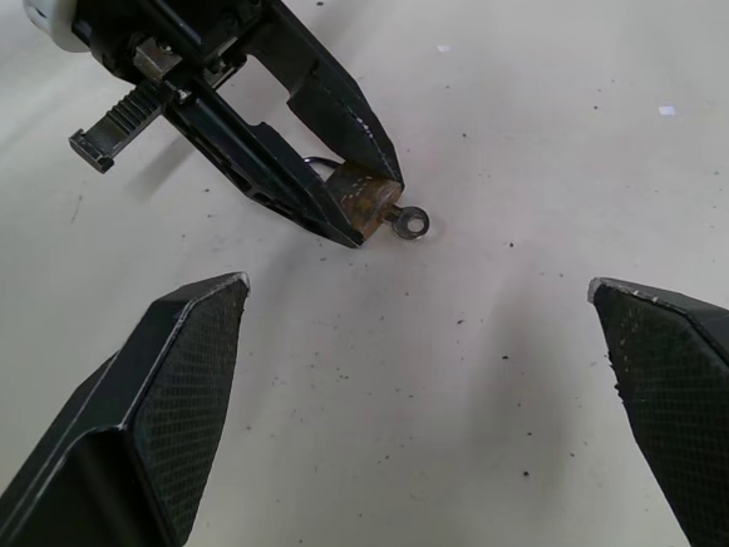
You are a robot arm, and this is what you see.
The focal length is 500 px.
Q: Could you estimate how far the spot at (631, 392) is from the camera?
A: Around 8.9 cm.
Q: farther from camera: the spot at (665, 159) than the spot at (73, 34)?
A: Yes.
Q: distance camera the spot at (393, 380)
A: Around 13.8 cm.
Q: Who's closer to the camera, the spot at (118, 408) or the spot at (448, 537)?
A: The spot at (118, 408).
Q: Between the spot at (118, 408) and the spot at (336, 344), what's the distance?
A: Around 8.7 cm.
